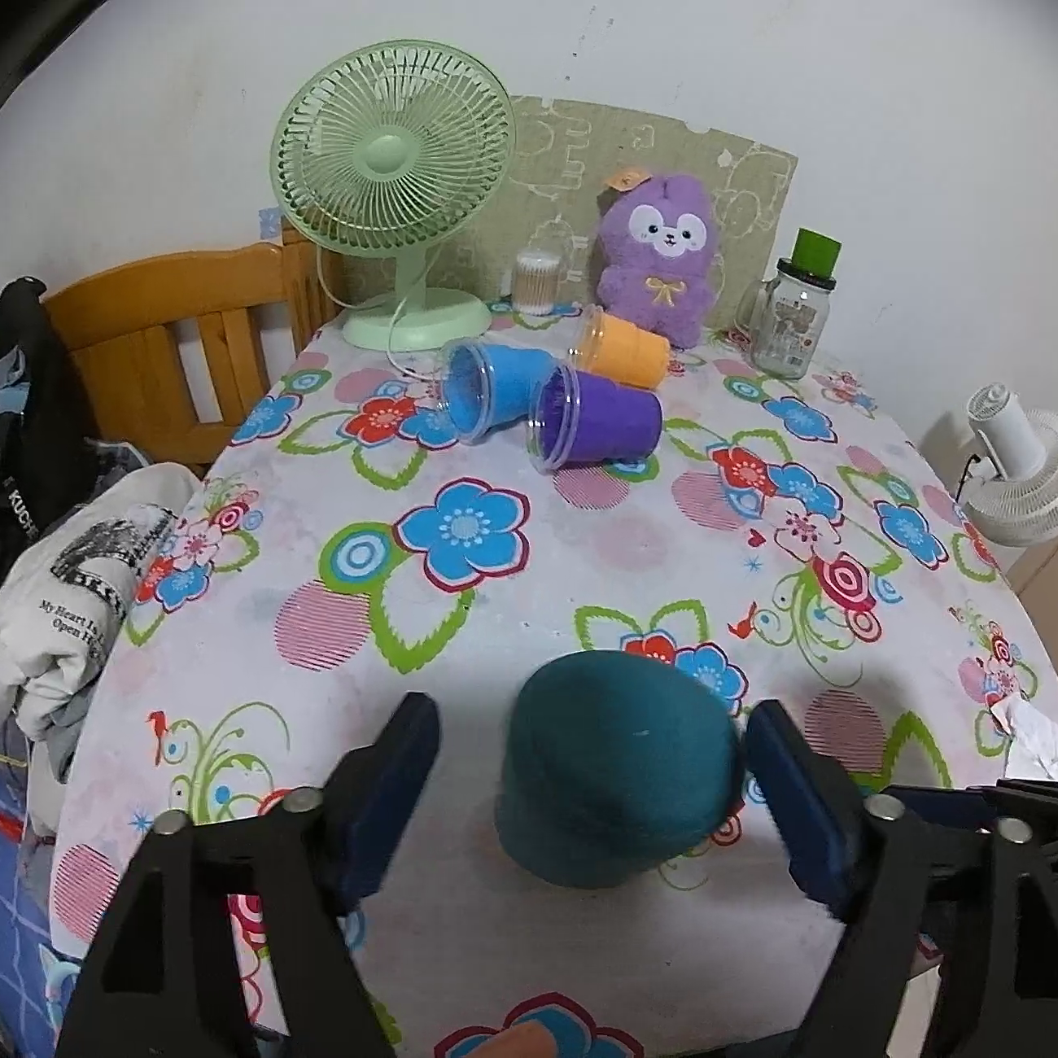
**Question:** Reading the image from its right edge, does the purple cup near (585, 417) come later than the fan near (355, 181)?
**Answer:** no

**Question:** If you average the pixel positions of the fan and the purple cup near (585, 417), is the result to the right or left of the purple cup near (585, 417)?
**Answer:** left

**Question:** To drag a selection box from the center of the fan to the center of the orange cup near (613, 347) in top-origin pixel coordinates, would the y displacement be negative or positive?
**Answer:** positive

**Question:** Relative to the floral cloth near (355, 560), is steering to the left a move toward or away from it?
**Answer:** toward

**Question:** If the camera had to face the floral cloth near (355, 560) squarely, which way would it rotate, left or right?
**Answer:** left

